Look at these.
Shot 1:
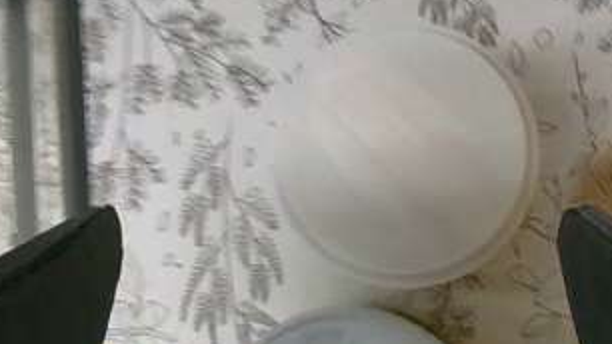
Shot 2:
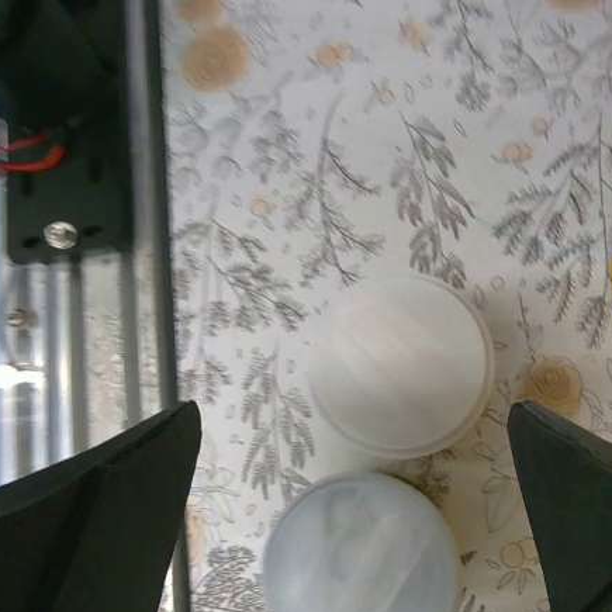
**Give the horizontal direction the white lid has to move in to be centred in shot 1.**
left

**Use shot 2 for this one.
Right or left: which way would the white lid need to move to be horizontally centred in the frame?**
left

